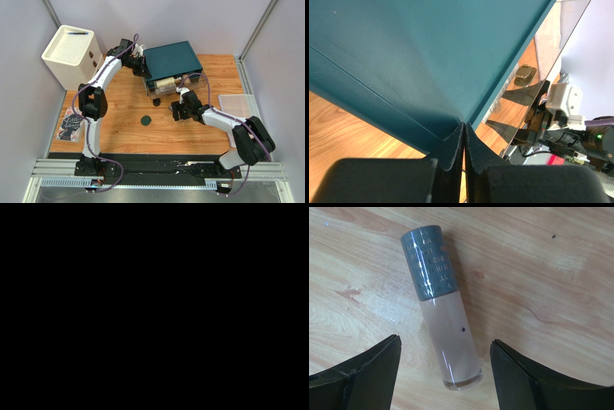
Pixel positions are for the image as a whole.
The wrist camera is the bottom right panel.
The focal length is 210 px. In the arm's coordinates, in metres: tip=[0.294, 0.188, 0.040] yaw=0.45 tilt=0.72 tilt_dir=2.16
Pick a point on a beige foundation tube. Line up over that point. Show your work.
Beige foundation tube: pixel (451, 333)
Spot straight below the gripper: (444, 344)
Gap right in the picture ≈ 0.005 m
Gap up in the picture ≈ 0.009 m
Picture right, in the arm's axes = (cos(yaw), sin(yaw)) = (cos(0.45), sin(0.45)) = (0.900, 0.435)
Picture up, in the arm's axes = (-sin(yaw), cos(yaw)) = (-0.435, 0.900)
Move = gap right · picture right + gap up · picture up = 0.005 · (0.900, 0.435) + 0.009 · (-0.435, 0.900) = (0.001, 0.010) m
Goal = tip + move = (0.294, 0.188) + (0.001, 0.010) = (0.295, 0.198) m
Distance to move = √(0.001² + 0.010²) = 0.010 m
Lined up already (within 0.02 m)? 0.010 < 0.02, so yes
